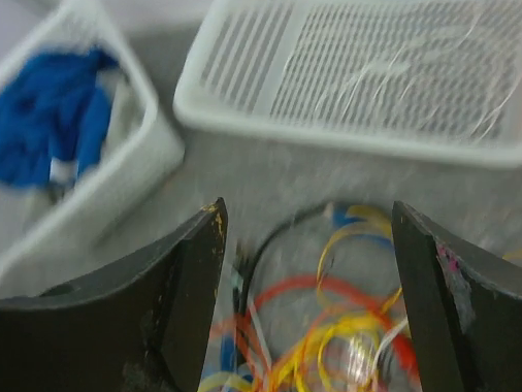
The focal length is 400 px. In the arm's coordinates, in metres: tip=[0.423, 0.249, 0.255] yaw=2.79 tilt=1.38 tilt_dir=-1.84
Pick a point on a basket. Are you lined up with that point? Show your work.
Basket: at (395, 31)
Spot straight below the gripper: (423, 302)
Gap right in the image ~ 0.012 m (as if seen from straight overhead; perspective puts the point's pixel left of the landing spot)
Gap up in the image ~ 0.287 m
Image right, in the arm's axes = (cos(yaw), sin(yaw)) = (cos(2.79), sin(2.79)) = (-0.939, 0.344)
Image up, in the arm's axes = (-sin(yaw), cos(yaw)) = (-0.344, -0.939)
Move = gap right * image right + gap up * image up = 0.012 * (-0.939, 0.344) + 0.287 * (-0.344, -0.939) = (-0.110, -0.265) m
Goal = tip + move = (0.423, 0.249) + (-0.110, -0.265) = (0.313, -0.016) m
Length of the move = sqrt((-0.110)**2 + (-0.265)**2) = 0.287 m
Lined up (within 0.02 m)? 0.287 >= 0.02, so no
